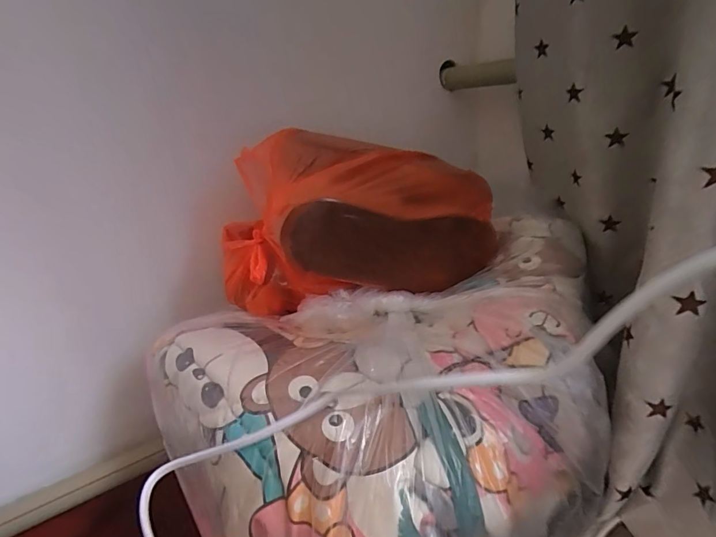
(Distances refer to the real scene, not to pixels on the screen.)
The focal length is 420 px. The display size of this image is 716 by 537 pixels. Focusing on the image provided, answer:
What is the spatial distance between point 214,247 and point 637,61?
56.8 centimetres

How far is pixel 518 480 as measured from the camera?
0.308 m

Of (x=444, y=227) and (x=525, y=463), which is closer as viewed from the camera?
(x=525, y=463)

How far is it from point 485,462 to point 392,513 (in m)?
0.077

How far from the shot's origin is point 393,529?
10.10 inches

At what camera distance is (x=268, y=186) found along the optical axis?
394 millimetres

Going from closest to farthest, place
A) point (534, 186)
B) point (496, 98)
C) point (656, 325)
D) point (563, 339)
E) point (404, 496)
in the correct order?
point (404, 496)
point (656, 325)
point (563, 339)
point (534, 186)
point (496, 98)

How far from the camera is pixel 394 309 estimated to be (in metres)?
0.403

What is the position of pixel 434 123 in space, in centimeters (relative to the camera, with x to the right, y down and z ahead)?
(12.1, -22.7, 65.1)

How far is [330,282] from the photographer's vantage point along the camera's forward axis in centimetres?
38.4

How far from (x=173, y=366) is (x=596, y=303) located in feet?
1.542

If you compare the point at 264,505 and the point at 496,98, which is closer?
the point at 264,505

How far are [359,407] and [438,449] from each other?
0.061 meters

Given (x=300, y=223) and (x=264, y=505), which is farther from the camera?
(x=300, y=223)

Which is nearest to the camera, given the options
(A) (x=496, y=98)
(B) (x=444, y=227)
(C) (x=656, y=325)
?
(C) (x=656, y=325)

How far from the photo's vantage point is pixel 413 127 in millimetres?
650

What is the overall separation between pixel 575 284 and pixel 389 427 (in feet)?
0.810

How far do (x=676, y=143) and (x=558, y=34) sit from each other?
0.230 metres

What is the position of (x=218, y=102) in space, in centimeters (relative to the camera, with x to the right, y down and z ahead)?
(-14.8, -17.6, 43.9)

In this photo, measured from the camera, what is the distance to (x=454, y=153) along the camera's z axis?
713mm

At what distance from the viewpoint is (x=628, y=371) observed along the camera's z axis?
1.104ft

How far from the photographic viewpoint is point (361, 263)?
38.4cm

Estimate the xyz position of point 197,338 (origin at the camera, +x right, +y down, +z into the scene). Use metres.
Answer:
(-0.152, 0.066, 0.392)
